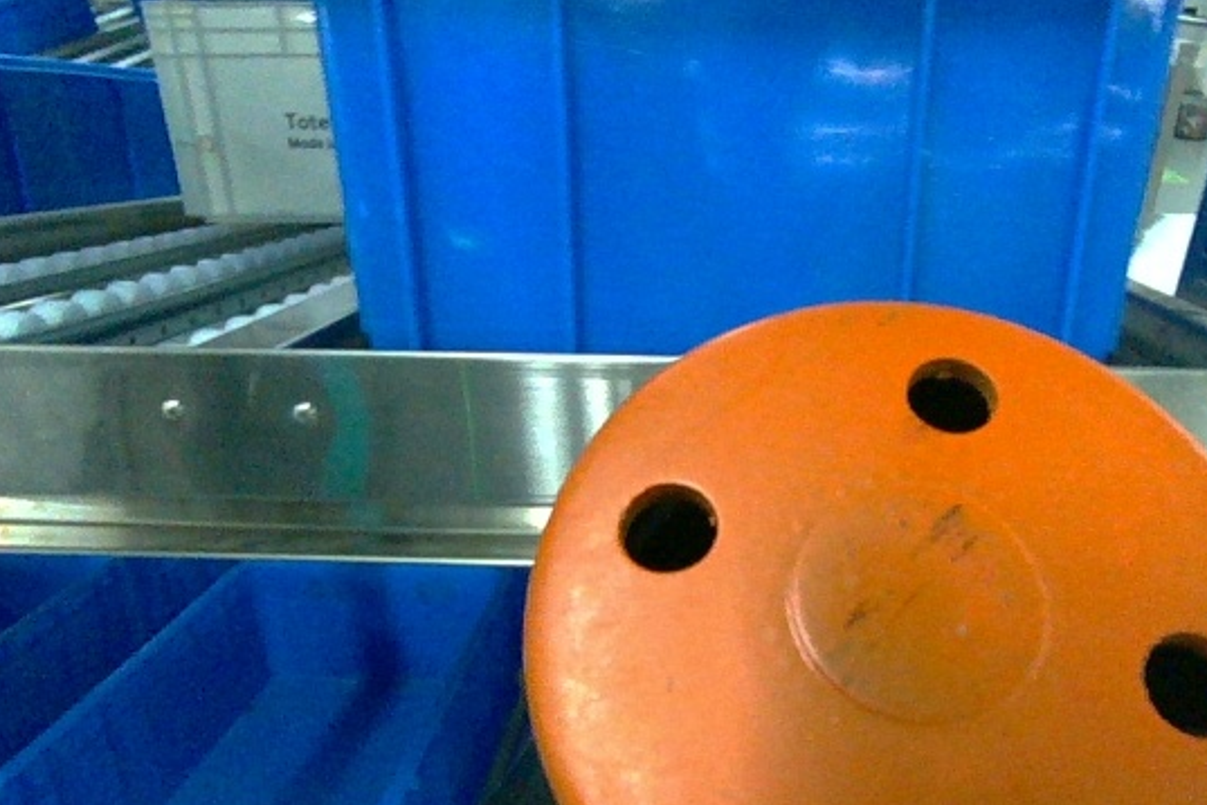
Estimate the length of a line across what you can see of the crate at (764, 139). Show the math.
True size: about 31.5 cm
Edge pixels: (338, 139), (1154, 139)
Size in pixels = 1154 - 338 = 816 px
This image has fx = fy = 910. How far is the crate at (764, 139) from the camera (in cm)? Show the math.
Depth = focal length * true size / size in pixels = 910 * 31.5 / 816 = 35.1 cm
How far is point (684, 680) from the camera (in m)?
0.07
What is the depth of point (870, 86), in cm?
33.4
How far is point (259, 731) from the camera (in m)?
0.99
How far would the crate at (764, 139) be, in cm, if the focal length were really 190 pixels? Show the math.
Depth = focal length * true size / size in pixels = 190 * 31.5 / 816 = 7.3 cm
